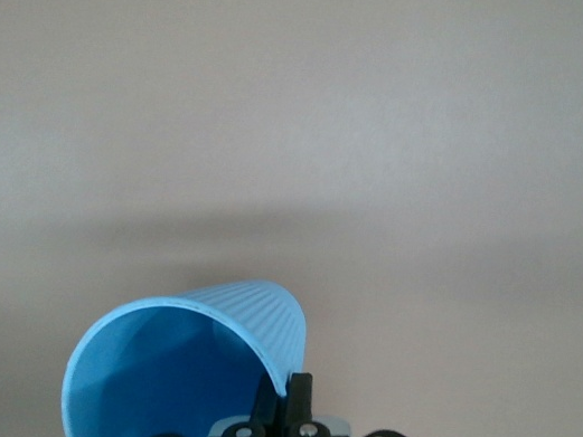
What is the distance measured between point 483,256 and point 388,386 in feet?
0.561

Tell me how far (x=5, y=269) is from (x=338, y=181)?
1.165 ft

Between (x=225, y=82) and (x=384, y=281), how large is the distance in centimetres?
25.3

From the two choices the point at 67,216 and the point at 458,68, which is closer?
the point at 458,68

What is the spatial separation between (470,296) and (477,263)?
0.119 feet

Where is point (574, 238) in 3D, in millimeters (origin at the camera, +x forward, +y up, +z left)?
(427, -20, -291)

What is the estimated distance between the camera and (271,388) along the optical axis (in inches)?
5.68

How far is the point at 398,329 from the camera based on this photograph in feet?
1.463

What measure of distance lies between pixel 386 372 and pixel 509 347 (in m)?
0.134

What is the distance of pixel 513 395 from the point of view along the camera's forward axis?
0.448 meters

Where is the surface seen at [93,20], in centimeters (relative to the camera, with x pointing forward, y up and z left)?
(42.6, 18.7, 18.7)

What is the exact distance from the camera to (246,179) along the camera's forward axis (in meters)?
0.436

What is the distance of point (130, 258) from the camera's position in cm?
45.0

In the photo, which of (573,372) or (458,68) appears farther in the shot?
(573,372)

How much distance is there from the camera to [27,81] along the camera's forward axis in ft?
1.427

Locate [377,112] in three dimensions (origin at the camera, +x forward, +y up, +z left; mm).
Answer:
(423, 103, -84)

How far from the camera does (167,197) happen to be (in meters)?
0.442

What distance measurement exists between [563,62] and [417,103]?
14.6 cm

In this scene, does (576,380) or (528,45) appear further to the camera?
(576,380)

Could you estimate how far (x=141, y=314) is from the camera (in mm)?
173

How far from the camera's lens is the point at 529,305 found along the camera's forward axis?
437 millimetres
